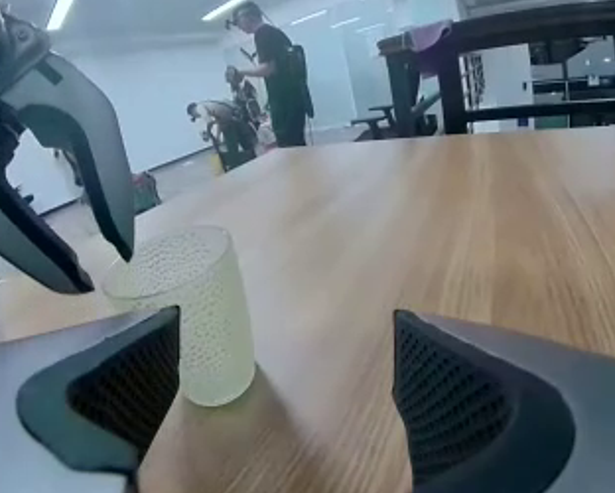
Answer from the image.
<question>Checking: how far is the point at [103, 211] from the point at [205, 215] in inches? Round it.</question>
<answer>16</answer>
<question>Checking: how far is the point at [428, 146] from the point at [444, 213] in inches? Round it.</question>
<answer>13</answer>
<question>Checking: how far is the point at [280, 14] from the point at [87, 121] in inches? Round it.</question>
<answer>245</answer>
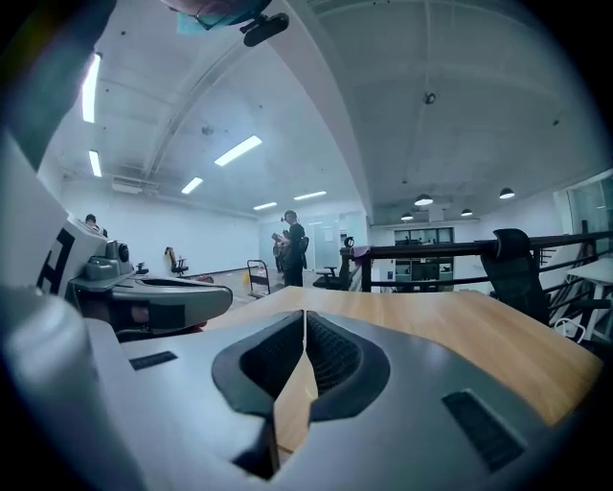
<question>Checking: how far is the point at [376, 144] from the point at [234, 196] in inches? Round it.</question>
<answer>206</answer>
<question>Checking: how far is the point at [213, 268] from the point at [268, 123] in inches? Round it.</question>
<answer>211</answer>
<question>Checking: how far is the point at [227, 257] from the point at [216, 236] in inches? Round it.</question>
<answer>39</answer>
